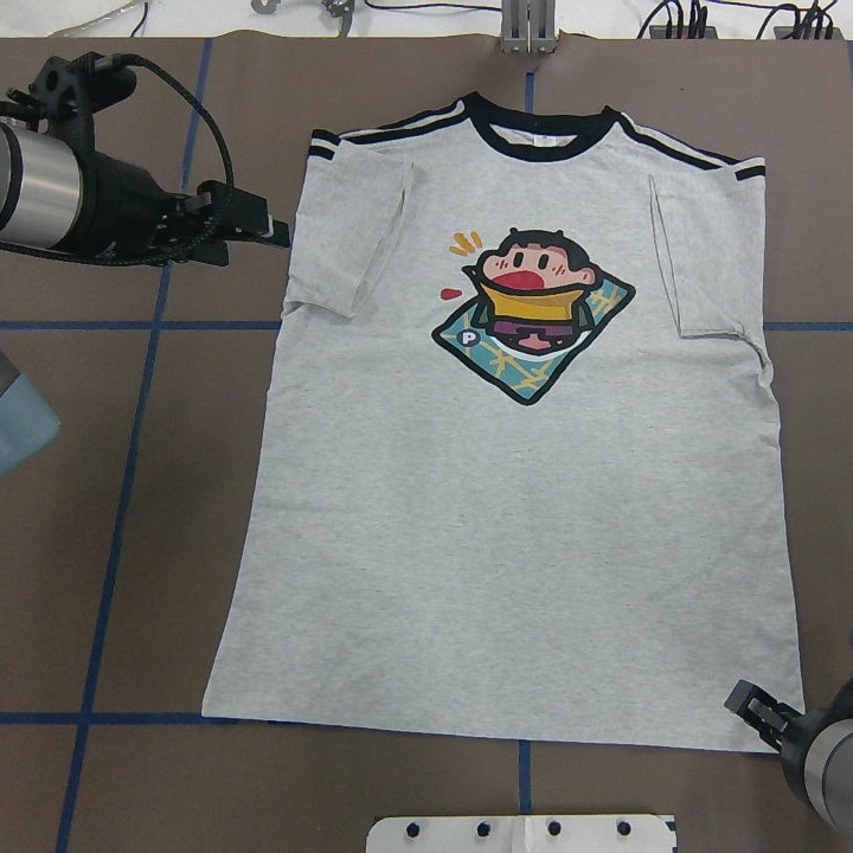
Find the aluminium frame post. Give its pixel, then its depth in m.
(528, 26), 0.992 m
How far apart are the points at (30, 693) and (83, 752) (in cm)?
7.9
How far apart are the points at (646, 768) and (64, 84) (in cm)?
70.8
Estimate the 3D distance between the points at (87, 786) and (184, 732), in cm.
9.2
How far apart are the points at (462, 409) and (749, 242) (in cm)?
37.2
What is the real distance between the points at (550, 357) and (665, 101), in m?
0.380
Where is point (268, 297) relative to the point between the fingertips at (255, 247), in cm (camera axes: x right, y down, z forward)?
-5.0, 1.7, 18.0
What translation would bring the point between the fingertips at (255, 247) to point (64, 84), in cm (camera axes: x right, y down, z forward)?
-7.8, -8.0, -15.1
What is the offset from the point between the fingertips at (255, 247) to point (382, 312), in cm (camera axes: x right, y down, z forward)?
7.6, 3.3, 17.5
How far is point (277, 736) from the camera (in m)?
0.751
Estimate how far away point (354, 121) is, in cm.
99.0
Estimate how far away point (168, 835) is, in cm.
71.5
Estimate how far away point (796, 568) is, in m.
0.811
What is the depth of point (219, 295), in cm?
90.6
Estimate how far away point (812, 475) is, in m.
0.845
